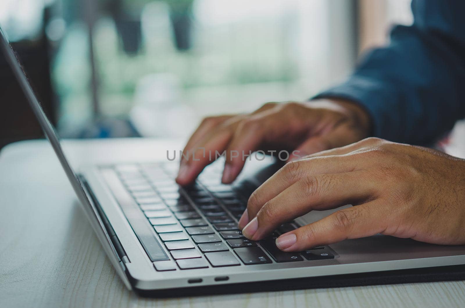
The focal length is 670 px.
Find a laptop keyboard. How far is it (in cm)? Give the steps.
Pixel: (203, 221)
Edge pixels: (114, 167), (331, 258)
Apparent size = sqrt((331 - 114)**2 + (258 - 167)**2) = 235 px
Actual size ~ 18.5 cm
Depth = focal length * actual size / apparent size = 670 * 18.5 / 235 = 52.7 cm
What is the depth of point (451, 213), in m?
0.472
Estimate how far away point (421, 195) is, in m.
0.473
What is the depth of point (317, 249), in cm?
45.5
